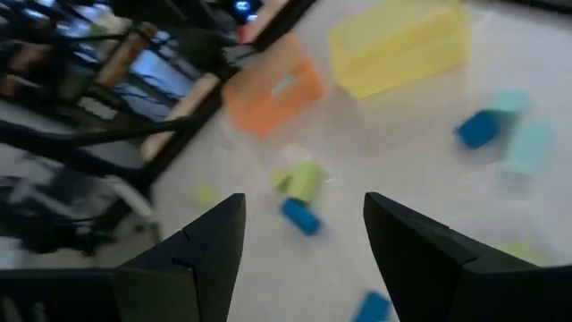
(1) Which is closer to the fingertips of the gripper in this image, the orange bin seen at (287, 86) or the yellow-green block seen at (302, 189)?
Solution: yellow-green block
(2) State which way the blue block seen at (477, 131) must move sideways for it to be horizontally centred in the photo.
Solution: left
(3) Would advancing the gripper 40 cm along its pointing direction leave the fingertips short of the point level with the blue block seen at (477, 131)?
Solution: no
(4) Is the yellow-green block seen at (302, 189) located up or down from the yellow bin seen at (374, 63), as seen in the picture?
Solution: down
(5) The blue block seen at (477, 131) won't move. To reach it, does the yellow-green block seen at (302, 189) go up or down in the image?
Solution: up
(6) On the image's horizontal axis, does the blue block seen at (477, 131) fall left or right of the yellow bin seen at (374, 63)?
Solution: right
